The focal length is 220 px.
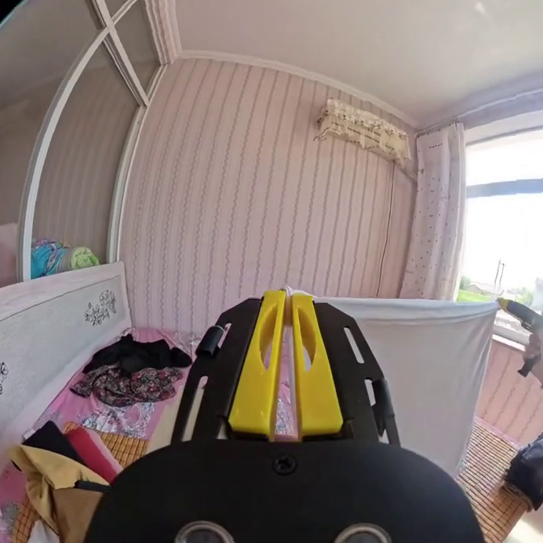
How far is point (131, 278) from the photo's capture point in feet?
5.545

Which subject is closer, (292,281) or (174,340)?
(174,340)

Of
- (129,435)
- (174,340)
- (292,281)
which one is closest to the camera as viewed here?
(129,435)

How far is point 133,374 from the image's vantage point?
957mm

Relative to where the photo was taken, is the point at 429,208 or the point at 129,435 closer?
the point at 129,435

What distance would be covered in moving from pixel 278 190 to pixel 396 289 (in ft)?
5.079

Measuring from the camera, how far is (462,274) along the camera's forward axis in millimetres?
1602

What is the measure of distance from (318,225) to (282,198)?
1.272ft

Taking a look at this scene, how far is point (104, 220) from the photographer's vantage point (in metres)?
1.511

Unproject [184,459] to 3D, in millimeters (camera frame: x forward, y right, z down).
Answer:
(43, -25, 48)

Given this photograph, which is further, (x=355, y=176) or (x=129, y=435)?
(x=355, y=176)

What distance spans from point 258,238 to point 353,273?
934mm

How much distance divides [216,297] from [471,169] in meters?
2.820

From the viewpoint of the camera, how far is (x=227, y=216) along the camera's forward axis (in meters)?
1.772

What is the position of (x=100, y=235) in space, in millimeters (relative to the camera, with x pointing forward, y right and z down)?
(1479, -1373, -307)

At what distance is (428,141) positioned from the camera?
5.898ft

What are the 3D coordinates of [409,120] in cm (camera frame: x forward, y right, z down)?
(188.4, 151.2, -178.3)

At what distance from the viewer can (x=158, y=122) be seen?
1561 millimetres

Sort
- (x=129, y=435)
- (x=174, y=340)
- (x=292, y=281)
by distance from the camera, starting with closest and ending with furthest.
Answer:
(x=129, y=435), (x=174, y=340), (x=292, y=281)

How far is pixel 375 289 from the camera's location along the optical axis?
6.691ft

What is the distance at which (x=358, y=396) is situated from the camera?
0.201 ft

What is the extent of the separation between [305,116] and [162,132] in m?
1.263

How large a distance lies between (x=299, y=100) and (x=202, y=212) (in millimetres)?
1369
